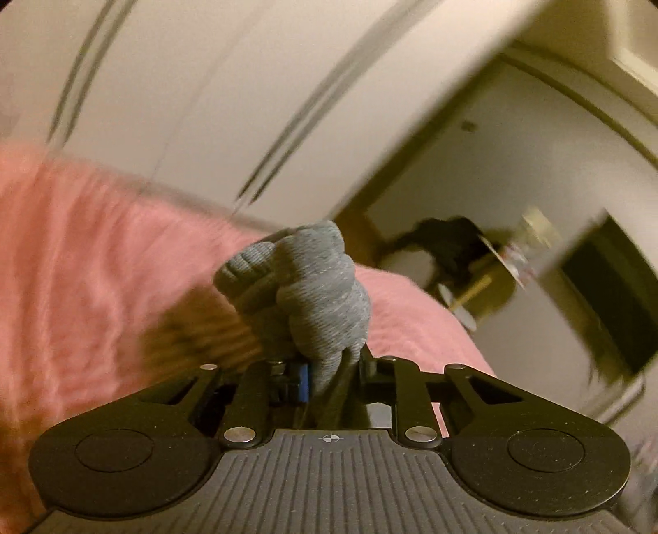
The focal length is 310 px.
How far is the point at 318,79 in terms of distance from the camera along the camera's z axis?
949mm

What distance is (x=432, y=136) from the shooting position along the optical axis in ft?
8.228

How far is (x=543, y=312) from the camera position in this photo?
168.6 centimetres

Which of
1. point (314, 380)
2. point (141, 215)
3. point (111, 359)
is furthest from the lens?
point (141, 215)

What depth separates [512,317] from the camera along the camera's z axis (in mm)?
1833

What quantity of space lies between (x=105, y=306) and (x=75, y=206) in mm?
133

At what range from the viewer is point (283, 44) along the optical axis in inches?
31.37

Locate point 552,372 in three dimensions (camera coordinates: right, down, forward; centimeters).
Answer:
(149.5, 69.2, 155.5)

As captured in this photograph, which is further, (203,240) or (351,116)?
(351,116)

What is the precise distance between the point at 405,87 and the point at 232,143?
765 millimetres

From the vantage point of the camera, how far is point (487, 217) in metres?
2.073

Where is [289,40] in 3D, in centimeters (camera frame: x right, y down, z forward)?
(-13.1, -75.6, 79.7)

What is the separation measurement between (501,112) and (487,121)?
0.543 ft

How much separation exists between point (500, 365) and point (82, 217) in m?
2.257

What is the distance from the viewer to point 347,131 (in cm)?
117.9

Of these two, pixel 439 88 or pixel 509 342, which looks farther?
pixel 509 342

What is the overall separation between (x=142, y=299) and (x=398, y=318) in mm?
415

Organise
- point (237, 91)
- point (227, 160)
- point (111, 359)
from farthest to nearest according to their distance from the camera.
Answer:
1. point (227, 160)
2. point (237, 91)
3. point (111, 359)

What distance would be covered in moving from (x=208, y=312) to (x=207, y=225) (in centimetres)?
15.2

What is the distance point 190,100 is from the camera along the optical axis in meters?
0.804

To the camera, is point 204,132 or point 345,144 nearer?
point 204,132

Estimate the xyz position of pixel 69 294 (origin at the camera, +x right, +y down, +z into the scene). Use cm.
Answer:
(-21.2, 2.1, 18.2)

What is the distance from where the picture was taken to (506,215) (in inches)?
77.63
